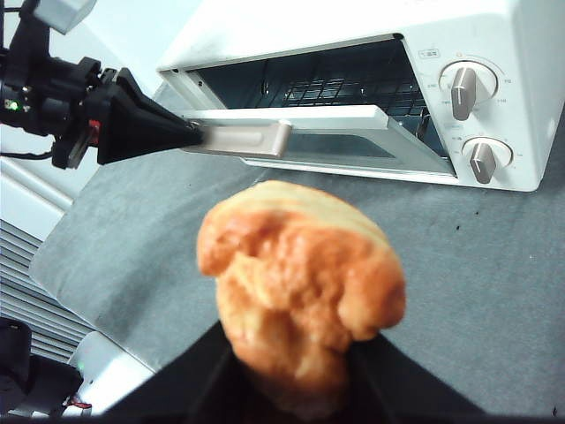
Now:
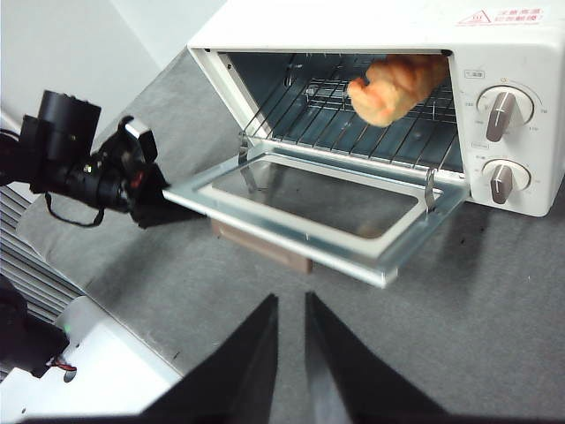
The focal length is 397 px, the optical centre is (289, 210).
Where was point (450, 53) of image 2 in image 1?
[402, 36]
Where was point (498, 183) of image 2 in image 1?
[478, 162]
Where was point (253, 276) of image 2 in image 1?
hidden
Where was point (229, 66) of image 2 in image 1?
[200, 83]
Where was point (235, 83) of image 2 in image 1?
[208, 98]
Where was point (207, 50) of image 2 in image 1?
[176, 71]
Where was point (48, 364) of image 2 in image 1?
[65, 404]
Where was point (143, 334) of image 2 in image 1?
[152, 363]
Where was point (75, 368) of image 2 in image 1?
[90, 405]
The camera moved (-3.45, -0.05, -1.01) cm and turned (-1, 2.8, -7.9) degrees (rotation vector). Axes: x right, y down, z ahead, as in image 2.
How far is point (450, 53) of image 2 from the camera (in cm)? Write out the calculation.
Same point in image 1: (402, 36)
Lens distortion: small
With the camera's turn undone = (402, 36) rotated by (1, -2.8, 7.9) degrees = (405, 46)
Parallax in x = 405 - 450 = -45 px
Pixels from centre = 405 - 289 = 116 px
Depth = (focal length · move right - pixels from centre · move ahead) / parallax = (397 · (-3.45) - 116 · (-1.01)) / (-45) = (-1369.65 - (-117.16)) / (-45) = -1252.49 / (-45) = 27.8 cm
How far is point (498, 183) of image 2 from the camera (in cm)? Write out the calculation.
Same point in image 1: (478, 162)
Lens distortion: small
With the camera's turn undone = (478, 162) rotated by (1, -2.8, 7.9) degrees = (460, 181)
Parallax in x = 460 - 498 = -38 px
Pixels from centre = 460 - 289 = 171 px
Depth = (focal length · move right - pixels from centre · move ahead) / parallax = (397 · (-3.45) - 171 · (-1.01)) / (-38) = (-1369.65 - (-172.71)) / (-38) = -1196.94 / (-38) = 31.5 cm
